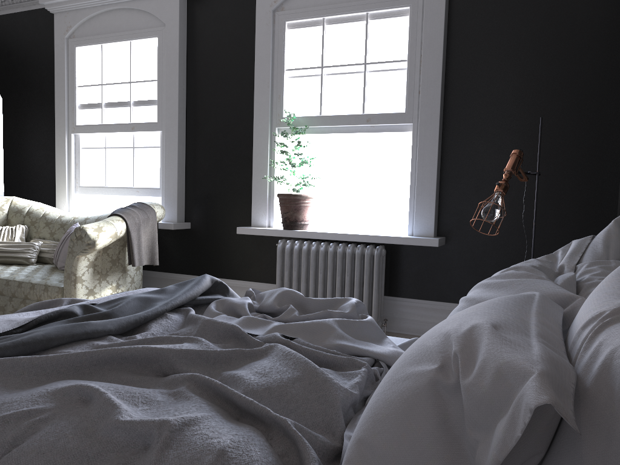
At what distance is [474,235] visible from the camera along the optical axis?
4.67 meters

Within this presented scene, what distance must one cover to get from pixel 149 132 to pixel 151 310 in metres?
4.30

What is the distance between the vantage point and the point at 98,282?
4.59 meters

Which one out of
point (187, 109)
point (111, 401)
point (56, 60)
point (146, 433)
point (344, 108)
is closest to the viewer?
point (146, 433)

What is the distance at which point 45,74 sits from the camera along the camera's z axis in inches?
263

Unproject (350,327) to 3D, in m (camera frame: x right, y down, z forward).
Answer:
(0.15, 0.31, 2.00)

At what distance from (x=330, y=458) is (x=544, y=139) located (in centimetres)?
388

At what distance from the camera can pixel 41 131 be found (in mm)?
6786

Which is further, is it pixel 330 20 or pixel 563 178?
pixel 330 20

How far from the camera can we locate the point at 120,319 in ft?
6.68

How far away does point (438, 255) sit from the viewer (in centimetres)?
481

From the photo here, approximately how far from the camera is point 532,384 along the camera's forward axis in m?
0.78

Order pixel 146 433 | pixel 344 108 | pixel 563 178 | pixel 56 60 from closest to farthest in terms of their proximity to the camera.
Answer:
pixel 146 433 < pixel 563 178 < pixel 344 108 < pixel 56 60

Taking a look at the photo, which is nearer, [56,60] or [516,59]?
[516,59]

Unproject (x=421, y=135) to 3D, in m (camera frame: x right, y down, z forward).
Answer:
(0.97, -0.93, 4.67)

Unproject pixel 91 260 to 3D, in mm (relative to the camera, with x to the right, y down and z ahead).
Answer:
(-1828, 140, 4484)

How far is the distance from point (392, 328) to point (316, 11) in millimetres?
3040

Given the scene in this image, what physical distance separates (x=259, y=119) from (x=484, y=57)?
7.05ft

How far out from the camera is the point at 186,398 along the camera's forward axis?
1426mm

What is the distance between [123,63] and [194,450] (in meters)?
5.81

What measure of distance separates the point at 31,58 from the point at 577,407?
298 inches

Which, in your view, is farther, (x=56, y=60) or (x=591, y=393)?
(x=56, y=60)

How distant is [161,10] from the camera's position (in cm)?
573
